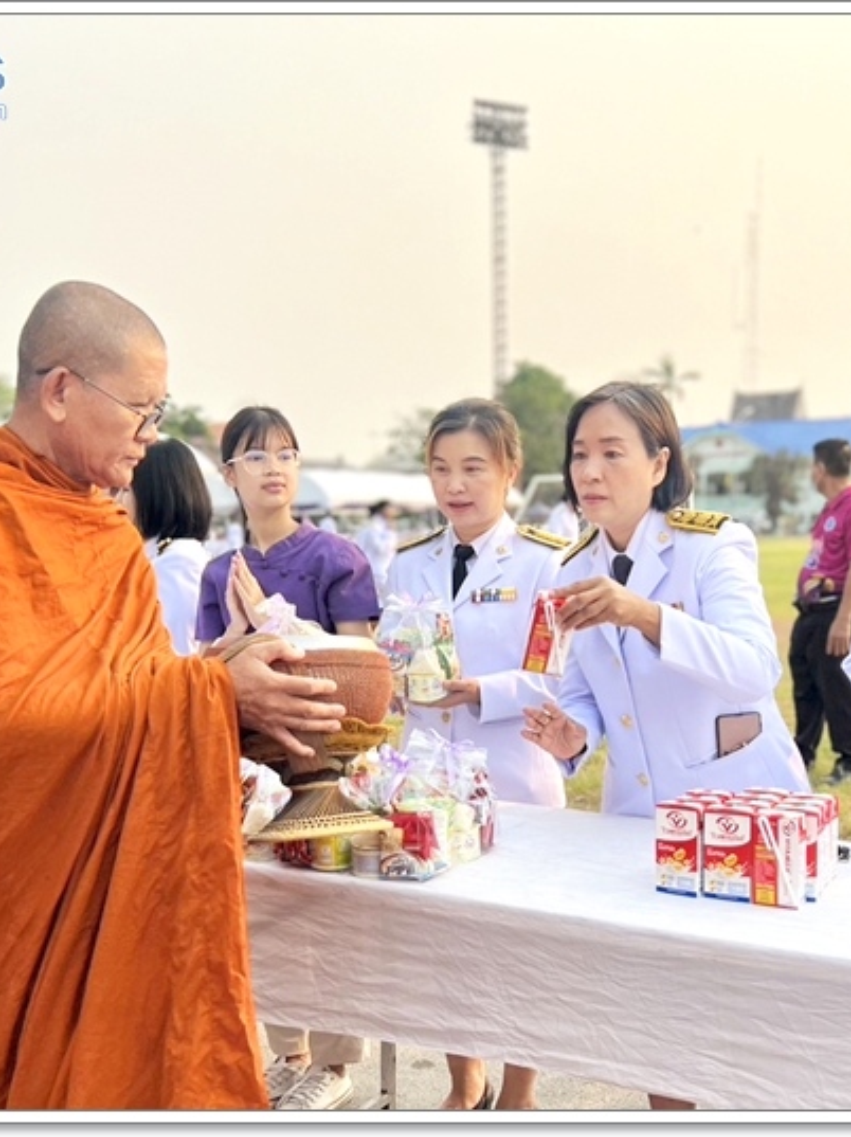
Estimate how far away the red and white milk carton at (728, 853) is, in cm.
233.0
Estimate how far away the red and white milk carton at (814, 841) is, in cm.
237.1
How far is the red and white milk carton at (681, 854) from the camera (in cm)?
238.7
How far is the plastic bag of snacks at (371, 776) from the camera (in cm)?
261.1
